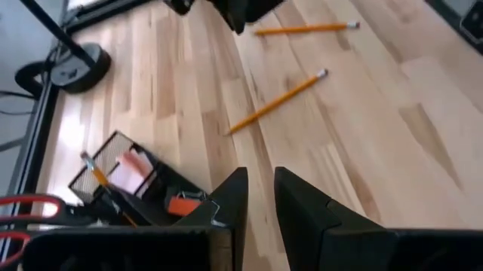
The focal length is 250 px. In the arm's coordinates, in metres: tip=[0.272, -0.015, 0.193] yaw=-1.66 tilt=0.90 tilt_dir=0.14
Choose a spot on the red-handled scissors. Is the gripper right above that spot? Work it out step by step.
Red-handled scissors: pixel (71, 215)
Going straight down, the gripper lands at: (301, 239)
Offset right in the image ≈ -0.219 m
Offset up in the image ≈ 0.015 m
Image right, in the arm's axes = (cos(yaw), sin(yaw)) = (cos(-1.66), sin(-1.66)) = (-0.089, -0.996)
Image up, in the arm's axes = (-sin(yaw), cos(yaw)) = (0.996, -0.089)
Move = offset right × image right + offset up × image up = -0.219 × (-0.089, -0.996) + 0.015 × (0.996, -0.089) = (0.034, 0.217) m
Goal = tip + move = (0.272, -0.015) + (0.034, 0.217) = (0.306, 0.202) m
Distance to move = √(0.034² + 0.217²) = 0.220 m
Lined up (within 0.02 m)? 0.220 ≥ 0.02, so no
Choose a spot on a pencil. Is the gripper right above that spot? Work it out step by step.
Pencil: pixel (281, 100)
Going straight down, the gripper lands at: (301, 239)
Offset right in the image ≈ -0.007 m
Offset up in the image ≈ 0.203 m
Image right, in the arm's axes = (cos(yaw), sin(yaw)) = (cos(-1.66), sin(-1.66)) = (-0.089, -0.996)
Image up, in the arm's axes = (-sin(yaw), cos(yaw)) = (0.996, -0.089)
Move = offset right × image right + offset up × image up = -0.007 × (-0.089, -0.996) + 0.203 × (0.996, -0.089) = (0.203, -0.011) m
Goal = tip + move = (0.272, -0.015) + (0.203, -0.011) = (0.475, -0.026) m
Distance to move = √(0.203² + (-0.011)²) = 0.203 m
Lined up (within 0.02 m)? 0.203 ≥ 0.02, so no
